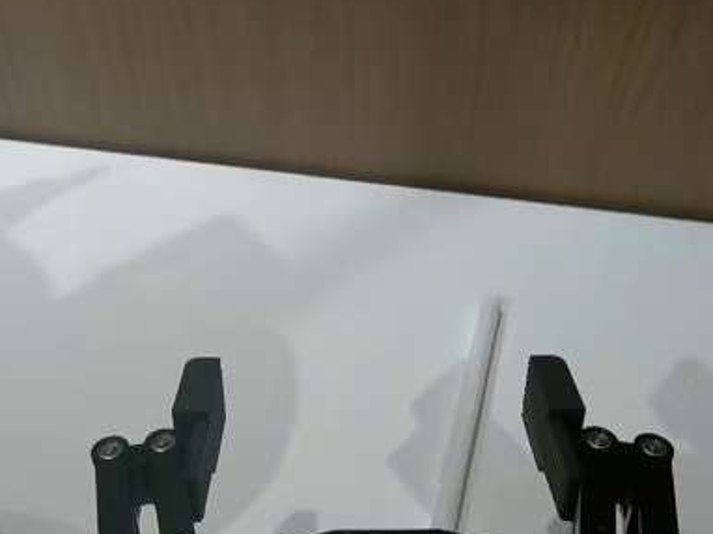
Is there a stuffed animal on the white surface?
No, there is no stuffed animal on the white surface.
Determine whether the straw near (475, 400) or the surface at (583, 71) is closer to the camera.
straw near (475, 400)
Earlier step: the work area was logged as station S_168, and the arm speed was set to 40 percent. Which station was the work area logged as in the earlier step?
Station S_168
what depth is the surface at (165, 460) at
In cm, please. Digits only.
15.2
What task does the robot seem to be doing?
Picking up a thin, straw-like item
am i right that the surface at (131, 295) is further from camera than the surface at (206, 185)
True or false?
False.
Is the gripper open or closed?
It is open.
